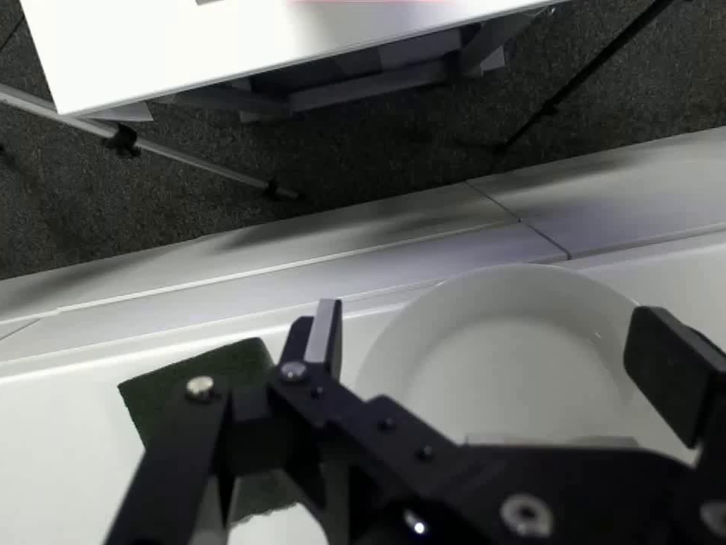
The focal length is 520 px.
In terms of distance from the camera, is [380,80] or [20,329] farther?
[380,80]

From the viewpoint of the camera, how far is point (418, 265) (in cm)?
48.1

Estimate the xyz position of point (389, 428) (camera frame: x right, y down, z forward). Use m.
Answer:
(0.005, 0.029, 0.095)

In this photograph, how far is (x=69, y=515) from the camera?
454 mm

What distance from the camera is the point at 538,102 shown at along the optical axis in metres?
1.164

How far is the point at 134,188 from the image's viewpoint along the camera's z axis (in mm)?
1300

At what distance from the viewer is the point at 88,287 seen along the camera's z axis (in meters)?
0.853

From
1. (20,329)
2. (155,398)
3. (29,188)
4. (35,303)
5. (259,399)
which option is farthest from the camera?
(29,188)

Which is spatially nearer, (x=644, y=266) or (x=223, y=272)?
(x=644, y=266)

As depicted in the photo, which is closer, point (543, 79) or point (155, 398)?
point (155, 398)

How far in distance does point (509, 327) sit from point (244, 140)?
1.017 metres

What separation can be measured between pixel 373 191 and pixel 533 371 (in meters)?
0.909

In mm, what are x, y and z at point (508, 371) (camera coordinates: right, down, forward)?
(108, 73, 384)

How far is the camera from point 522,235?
50.3 cm

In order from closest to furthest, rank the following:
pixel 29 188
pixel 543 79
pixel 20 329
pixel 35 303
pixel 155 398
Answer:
pixel 155 398
pixel 20 329
pixel 35 303
pixel 543 79
pixel 29 188

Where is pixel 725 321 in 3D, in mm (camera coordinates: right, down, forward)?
(255, 34, 364)

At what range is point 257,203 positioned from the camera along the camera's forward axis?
4.201 feet

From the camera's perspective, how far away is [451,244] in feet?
1.773

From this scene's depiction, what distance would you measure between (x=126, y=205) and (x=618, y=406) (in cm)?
125.0

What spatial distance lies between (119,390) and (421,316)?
0.249 m

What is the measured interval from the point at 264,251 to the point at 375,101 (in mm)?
577

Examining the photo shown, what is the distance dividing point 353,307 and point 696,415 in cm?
28.8

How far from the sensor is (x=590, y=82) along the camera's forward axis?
113.3 centimetres
